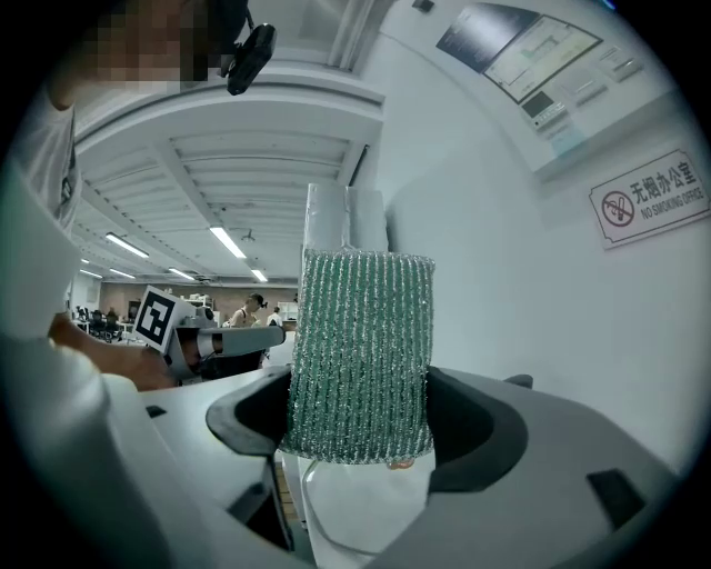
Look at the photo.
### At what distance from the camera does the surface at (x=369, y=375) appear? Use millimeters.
95 mm

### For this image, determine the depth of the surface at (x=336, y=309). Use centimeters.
10.4 cm

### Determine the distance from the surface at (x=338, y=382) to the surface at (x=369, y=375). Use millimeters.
20 mm

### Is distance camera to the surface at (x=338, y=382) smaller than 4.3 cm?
no

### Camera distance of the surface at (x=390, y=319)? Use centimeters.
10.3 cm

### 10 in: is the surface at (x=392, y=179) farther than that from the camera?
yes

